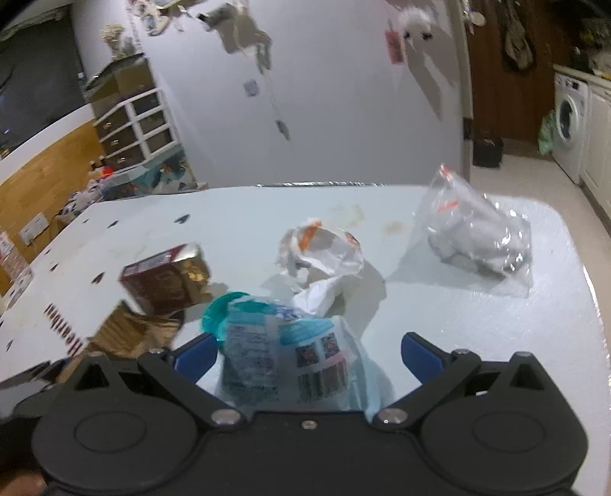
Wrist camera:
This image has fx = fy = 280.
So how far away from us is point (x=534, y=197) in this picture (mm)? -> 1471 mm.
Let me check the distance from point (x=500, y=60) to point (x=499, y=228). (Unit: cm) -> 281.8 cm.
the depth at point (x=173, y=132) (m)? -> 1.091 m.
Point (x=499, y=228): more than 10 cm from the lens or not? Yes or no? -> Yes.
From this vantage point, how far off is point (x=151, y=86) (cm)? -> 92.7 cm.
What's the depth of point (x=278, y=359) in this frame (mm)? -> 117 mm.
